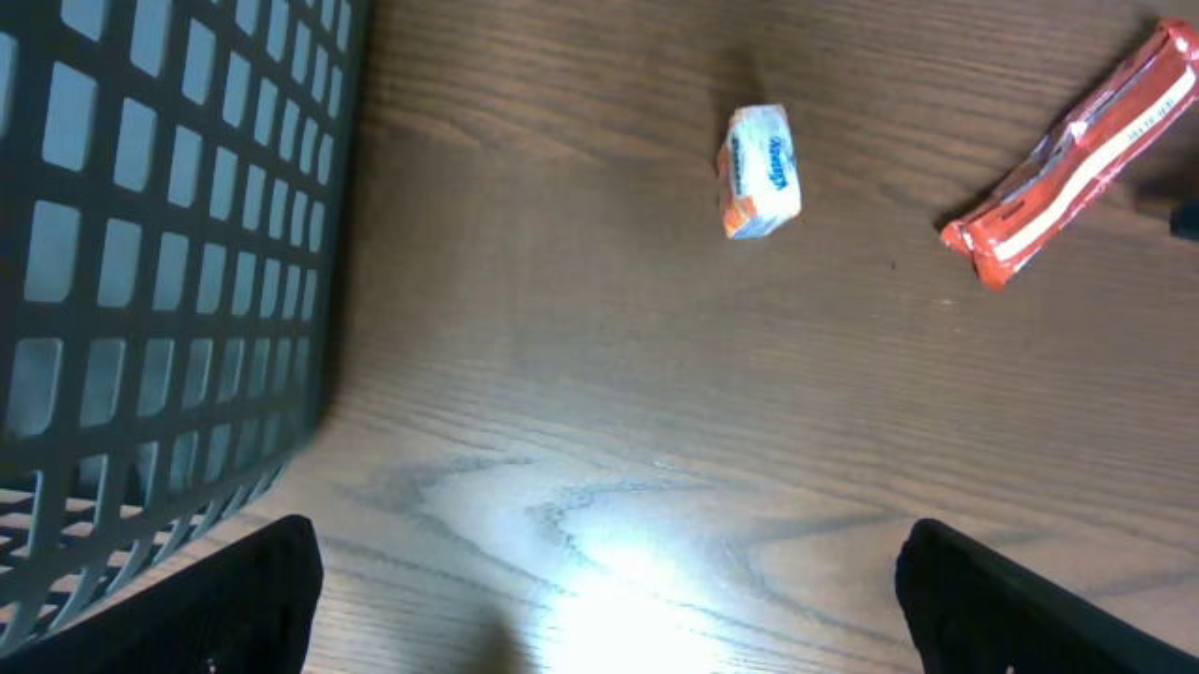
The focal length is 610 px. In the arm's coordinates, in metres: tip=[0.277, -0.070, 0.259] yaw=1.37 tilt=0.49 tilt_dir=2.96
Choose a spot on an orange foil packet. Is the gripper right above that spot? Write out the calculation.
Orange foil packet: pixel (1138, 102)
Where the gripper would land: (605, 412)
Offset right in the image ≈ 0.307 m
Offset up in the image ≈ 0.183 m
Image right, in the arm's axes = (cos(yaw), sin(yaw)) = (cos(1.37), sin(1.37)) = (0.199, 0.980)
Image up, in the arm's axes = (-sin(yaw), cos(yaw)) = (-0.980, 0.199)
Move = offset right · image right + offset up · image up = 0.307 · (0.199, 0.980) + 0.183 · (-0.980, 0.199) = (-0.118, 0.337) m
Goal = tip + move = (0.277, -0.070) + (-0.118, 0.337) = (0.159, 0.267) m
Distance to move = √((-0.118)² + 0.337²) = 0.357 m
Lined up (within 0.02 m)? 0.357 ≥ 0.02, so no
